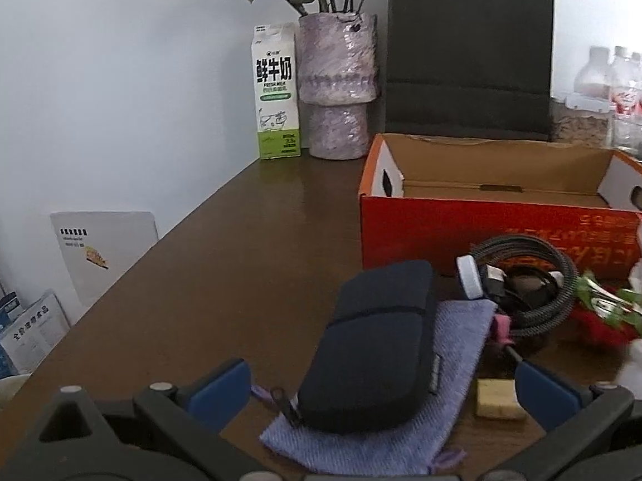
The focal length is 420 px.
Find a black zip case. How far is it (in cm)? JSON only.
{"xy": [371, 345], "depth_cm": 21.9}
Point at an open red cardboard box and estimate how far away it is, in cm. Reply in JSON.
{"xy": [527, 226], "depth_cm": 31.4}
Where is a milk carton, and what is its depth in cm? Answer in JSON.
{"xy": [276, 95], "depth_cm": 63.7}
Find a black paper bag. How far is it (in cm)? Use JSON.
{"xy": [468, 53], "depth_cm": 56.3}
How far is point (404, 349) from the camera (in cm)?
21.1
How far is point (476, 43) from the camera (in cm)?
55.3
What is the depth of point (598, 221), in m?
0.306
